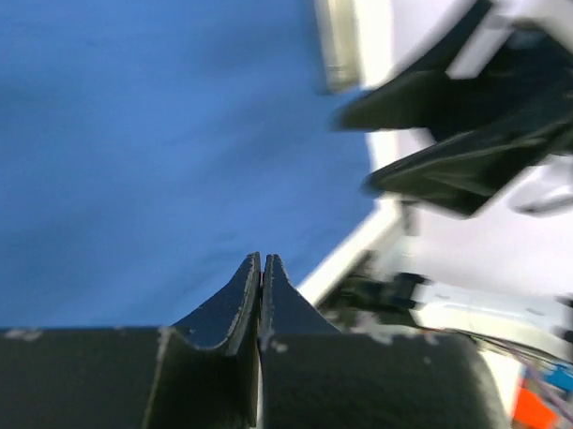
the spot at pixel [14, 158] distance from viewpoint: 10.1 inches.
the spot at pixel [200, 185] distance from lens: 15.2 inches.
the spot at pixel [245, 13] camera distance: 16.0 inches.
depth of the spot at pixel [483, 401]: 1.2 inches.
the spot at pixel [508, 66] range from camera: 9.3 inches.
